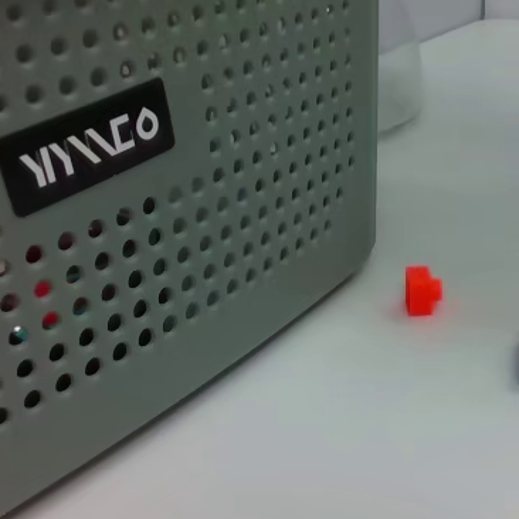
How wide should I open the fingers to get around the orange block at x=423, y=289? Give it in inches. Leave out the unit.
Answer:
0.6
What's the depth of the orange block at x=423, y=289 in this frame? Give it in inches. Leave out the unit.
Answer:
13.8
